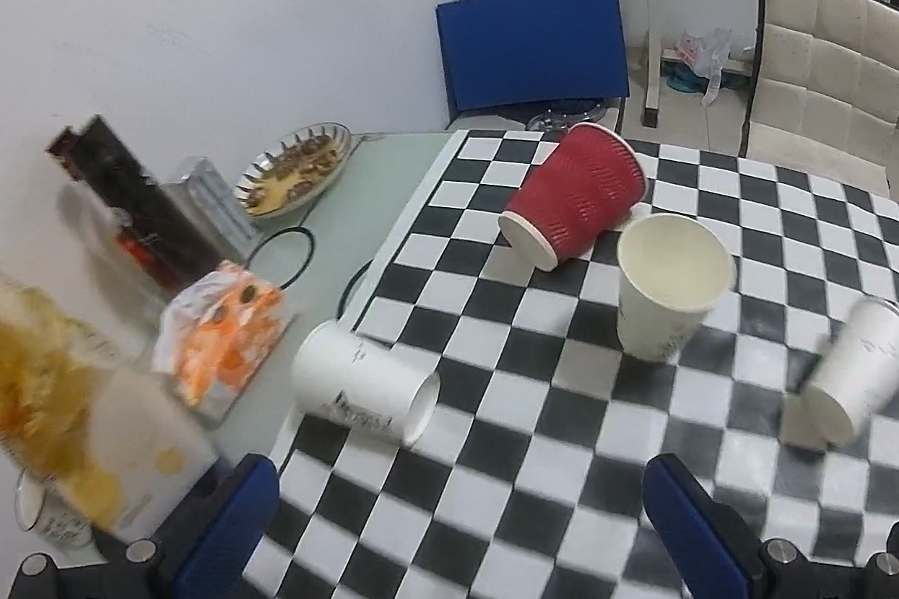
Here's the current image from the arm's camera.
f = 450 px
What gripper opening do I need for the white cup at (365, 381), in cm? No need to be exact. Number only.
6
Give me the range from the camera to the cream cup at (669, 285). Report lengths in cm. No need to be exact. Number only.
25
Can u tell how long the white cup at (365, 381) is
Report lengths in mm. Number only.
107
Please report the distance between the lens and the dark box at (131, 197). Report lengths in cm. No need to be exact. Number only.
31
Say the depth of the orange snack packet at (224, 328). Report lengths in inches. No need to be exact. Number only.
14
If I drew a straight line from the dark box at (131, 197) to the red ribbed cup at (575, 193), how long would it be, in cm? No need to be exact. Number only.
39
